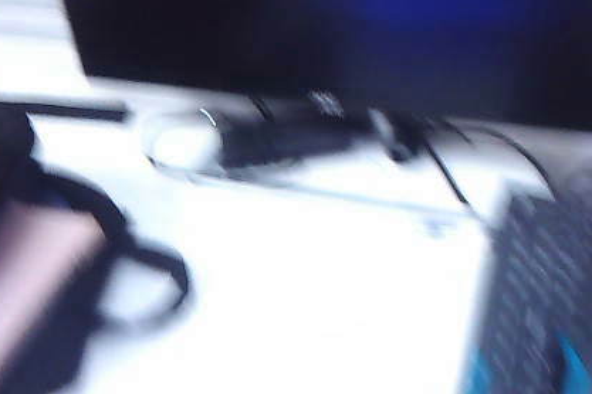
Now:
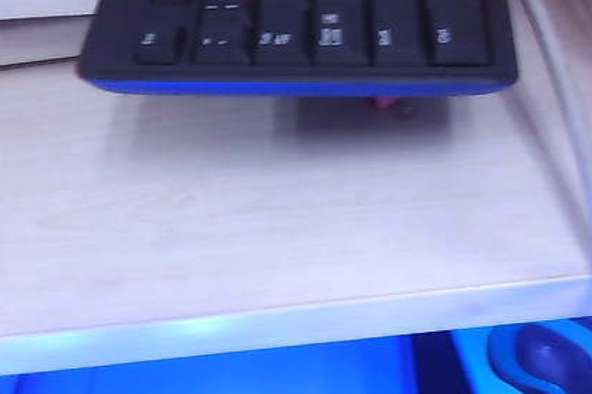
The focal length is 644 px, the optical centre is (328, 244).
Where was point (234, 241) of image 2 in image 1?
out of view
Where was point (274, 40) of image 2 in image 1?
out of view
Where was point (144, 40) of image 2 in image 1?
out of view
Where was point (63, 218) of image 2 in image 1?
out of view
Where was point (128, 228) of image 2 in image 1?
out of view
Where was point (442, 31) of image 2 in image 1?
out of view
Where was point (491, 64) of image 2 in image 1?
out of view
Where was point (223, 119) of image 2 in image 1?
out of view
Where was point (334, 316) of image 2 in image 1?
out of view
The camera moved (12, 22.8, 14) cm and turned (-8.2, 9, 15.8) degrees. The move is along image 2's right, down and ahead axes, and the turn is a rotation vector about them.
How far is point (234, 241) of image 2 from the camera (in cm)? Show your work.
Match in image 1: out of view, so can't triangulate
Estimated depth ≈ 24.1 cm
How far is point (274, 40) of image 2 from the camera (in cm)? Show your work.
Match in image 1: out of view, so can't triangulate
Estimated depth ≈ 21.0 cm
